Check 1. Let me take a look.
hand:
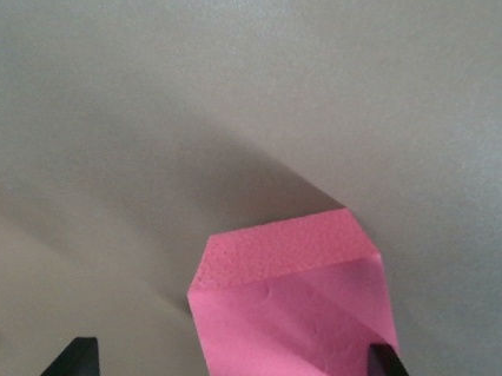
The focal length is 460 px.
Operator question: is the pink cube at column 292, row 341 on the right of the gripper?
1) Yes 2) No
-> 1
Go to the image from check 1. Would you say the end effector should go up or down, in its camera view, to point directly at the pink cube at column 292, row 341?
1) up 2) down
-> 1
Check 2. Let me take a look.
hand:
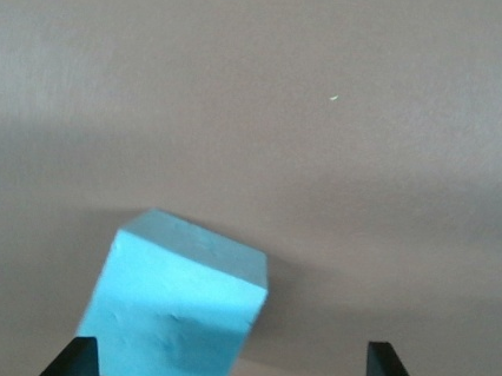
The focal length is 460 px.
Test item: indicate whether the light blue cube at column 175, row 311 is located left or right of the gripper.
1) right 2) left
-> 2
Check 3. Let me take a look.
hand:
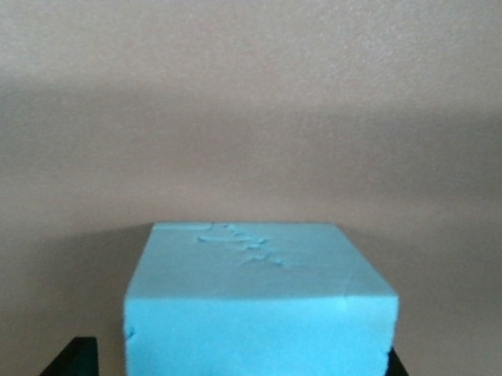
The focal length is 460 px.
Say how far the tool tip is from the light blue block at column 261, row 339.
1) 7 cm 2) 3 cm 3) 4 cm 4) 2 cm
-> 1
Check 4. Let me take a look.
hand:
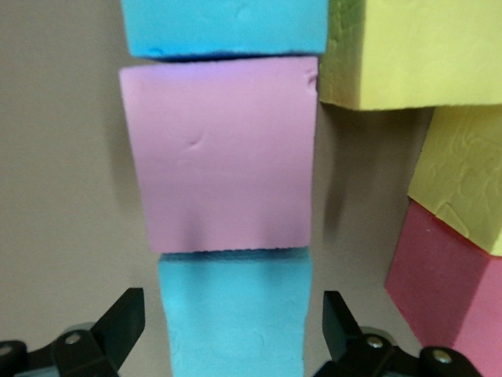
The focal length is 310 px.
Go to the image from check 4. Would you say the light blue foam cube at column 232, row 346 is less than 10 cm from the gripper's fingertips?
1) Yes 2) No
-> 1
